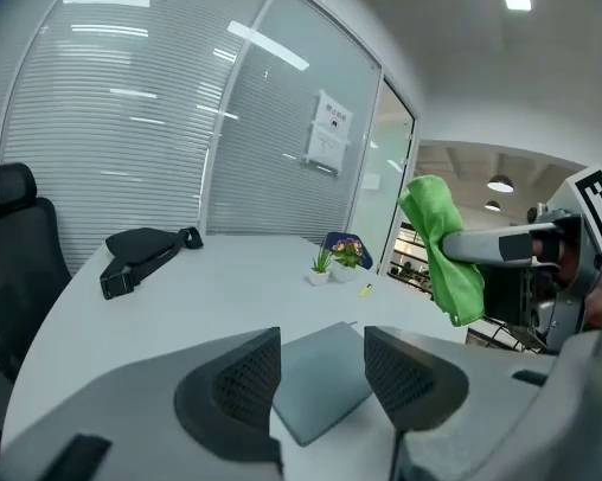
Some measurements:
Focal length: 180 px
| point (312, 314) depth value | 39.8 centimetres |
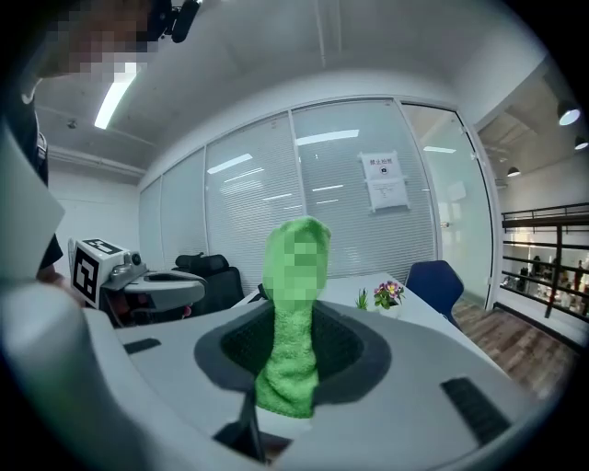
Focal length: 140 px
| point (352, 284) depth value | 85.0 centimetres |
